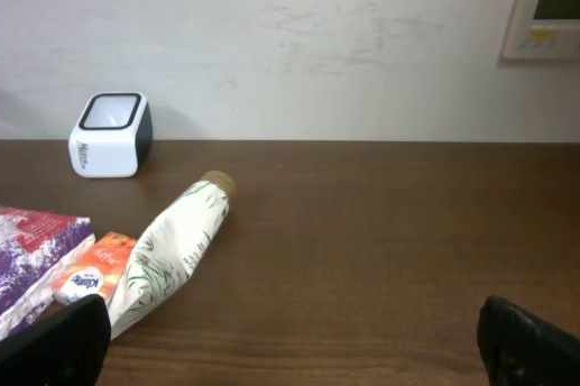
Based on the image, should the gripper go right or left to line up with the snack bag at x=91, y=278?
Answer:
left
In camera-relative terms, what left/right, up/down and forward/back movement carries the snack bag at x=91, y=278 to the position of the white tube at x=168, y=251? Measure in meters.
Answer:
0.062 right, then 0.021 up, then 0.010 forward
